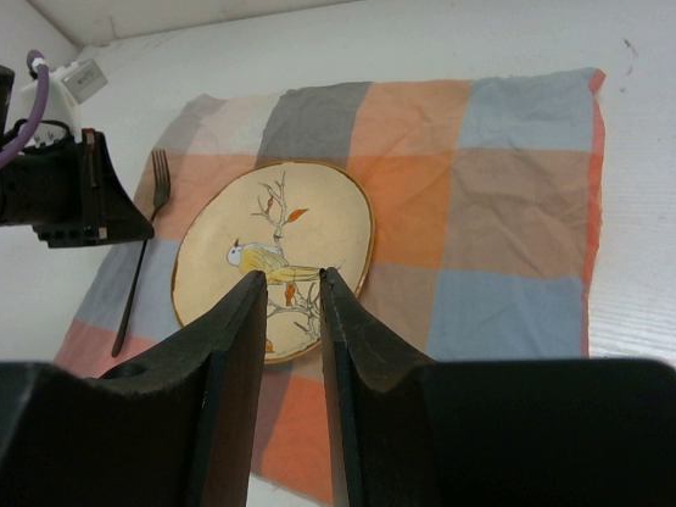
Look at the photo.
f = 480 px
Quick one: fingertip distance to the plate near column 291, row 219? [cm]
roughly 30.1cm
